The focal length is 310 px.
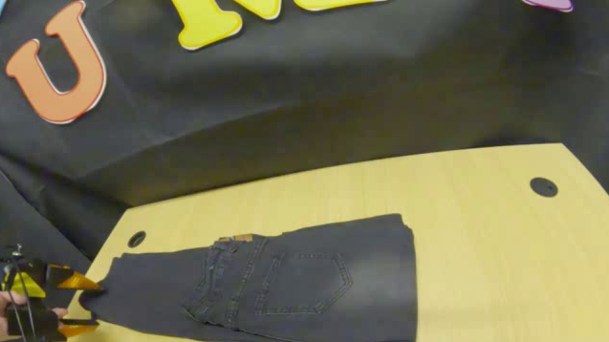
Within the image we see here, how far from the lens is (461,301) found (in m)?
0.31

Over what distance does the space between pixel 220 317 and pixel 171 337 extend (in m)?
0.12

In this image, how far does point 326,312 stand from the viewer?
321 mm

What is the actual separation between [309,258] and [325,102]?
31.4cm

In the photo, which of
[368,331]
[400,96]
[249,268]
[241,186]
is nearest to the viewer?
[368,331]

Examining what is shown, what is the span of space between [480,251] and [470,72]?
0.34m

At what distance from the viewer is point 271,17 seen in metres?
0.46

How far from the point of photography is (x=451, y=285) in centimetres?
33.9

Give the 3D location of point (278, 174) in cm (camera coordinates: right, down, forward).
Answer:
(-5.7, 0.8, 68.5)

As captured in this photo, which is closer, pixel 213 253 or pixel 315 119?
pixel 213 253

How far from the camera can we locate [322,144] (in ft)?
2.02

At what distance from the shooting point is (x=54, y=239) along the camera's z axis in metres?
0.73

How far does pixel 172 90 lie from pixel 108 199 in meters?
0.45

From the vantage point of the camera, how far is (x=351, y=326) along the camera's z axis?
0.30 metres

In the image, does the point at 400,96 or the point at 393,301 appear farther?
the point at 400,96

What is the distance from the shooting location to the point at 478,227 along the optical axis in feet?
1.33

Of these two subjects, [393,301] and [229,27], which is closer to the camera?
[393,301]

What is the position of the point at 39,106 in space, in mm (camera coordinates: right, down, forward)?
(-660, -253, 570)

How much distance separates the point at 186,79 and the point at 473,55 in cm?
51.6

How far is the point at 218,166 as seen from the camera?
26.75 inches

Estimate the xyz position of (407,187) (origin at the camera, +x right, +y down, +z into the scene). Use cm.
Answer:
(18.5, 2.7, 53.2)

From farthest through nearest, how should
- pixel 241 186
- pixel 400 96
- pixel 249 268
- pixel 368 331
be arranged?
pixel 241 186 > pixel 400 96 > pixel 249 268 > pixel 368 331

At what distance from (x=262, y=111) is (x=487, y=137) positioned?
44.4cm
